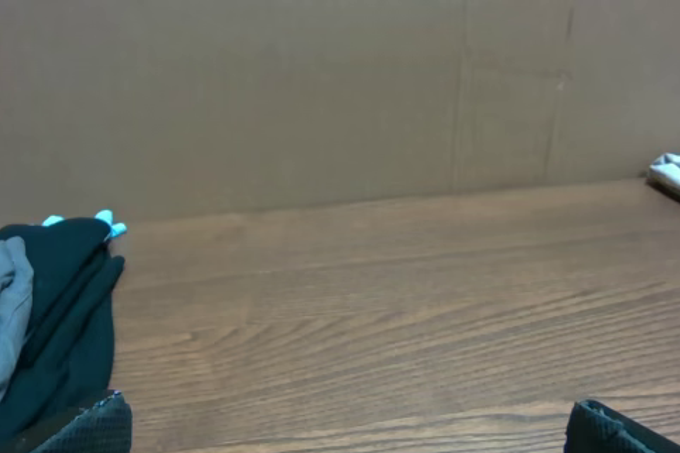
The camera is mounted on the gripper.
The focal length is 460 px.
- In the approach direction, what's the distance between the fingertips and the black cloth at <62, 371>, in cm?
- 18.6 centimeters more.
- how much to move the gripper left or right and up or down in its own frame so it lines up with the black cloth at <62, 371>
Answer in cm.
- Shift 20.9 centimeters to the left and 14.8 centimeters down.
